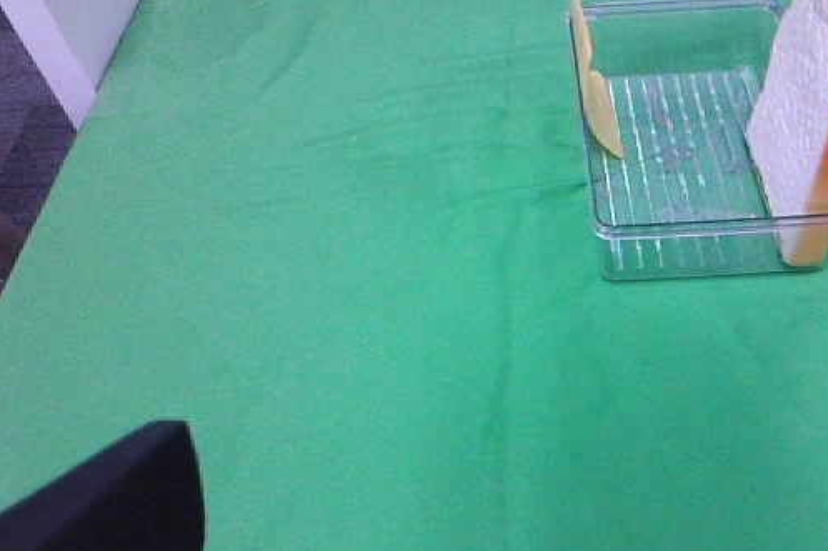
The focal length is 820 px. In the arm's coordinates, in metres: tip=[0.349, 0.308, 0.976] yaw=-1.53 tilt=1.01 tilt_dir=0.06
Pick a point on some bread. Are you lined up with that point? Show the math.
Bread: pixel (827, 80)
Where the gripper would land if lowered vertically: below the picture
Gap right in the picture ≈ 0.134 m
Gap up in the picture ≈ 0.241 m
Picture right, in the arm's axes = (cos(yaw), sin(yaw)) = (cos(-1.53), sin(-1.53)) = (0.041, -0.999)
Picture up, in the arm's axes = (-sin(yaw), cos(yaw)) = (0.999, 0.041)
Move = gap right × picture right + gap up × picture up = 0.134 × (0.041, -0.999) + 0.241 × (0.999, 0.041) = (0.246, -0.124) m
Goal = tip + move = (0.349, 0.308) + (0.246, -0.124) = (0.595, 0.184) m
Distance to move = √(0.246² + (-0.124)²) = 0.275 m
Lined up (within 0.02 m)? 0.275 ≥ 0.02, so no
